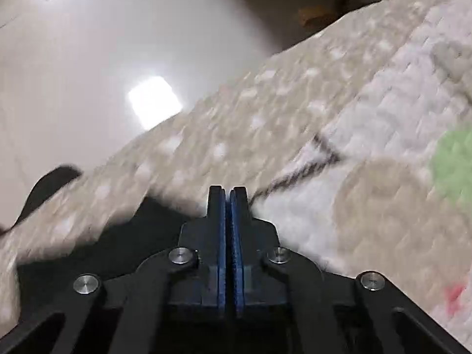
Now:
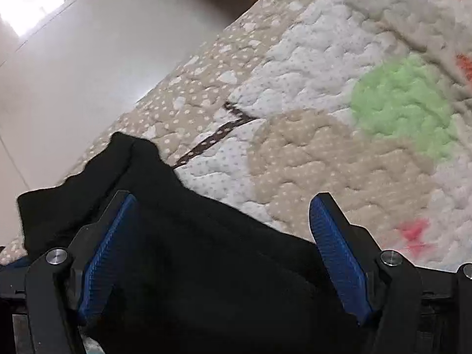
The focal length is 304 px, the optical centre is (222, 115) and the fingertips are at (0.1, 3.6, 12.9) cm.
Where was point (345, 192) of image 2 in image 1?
[413, 253]
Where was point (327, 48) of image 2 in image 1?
[416, 100]
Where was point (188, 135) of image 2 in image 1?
[271, 162]
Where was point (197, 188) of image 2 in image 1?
[277, 227]
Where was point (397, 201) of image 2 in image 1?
[450, 264]
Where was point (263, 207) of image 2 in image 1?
[344, 258]
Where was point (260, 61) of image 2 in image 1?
[352, 98]
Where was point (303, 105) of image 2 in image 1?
[392, 156]
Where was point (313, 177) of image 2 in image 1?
[392, 234]
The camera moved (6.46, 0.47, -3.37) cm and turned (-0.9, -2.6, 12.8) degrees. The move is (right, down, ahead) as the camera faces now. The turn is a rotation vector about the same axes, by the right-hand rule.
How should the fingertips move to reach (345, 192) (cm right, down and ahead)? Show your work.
Same point in image 1: (413, 253)
Lens distortion: too large to triangulate
Estimated depth ≈ 17.6 cm
Right of the camera ≈ 7.7 cm
Down from the camera ≈ 4.8 cm
From the fingertips = (right, down, depth) − fingertips = (7.7, 4.8, 17.6) − (0.1, 3.6, 12.9) = (7.6, 1.2, 4.7) cm
Between the fingers? no
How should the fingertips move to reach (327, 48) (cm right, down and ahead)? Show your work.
Same point in image 1: (416, 100)
Lens distortion: too large to triangulate
Estimated depth ≈ 21.7 cm
Right of the camera ≈ 7.9 cm
Down from the camera ≈ -5.1 cm
From the fingertips = (right, down, depth) − fingertips = (7.9, -5.1, 21.7) − (0.1, 3.6, 12.9) = (7.8, -8.7, 8.8) cm
Between the fingers? no
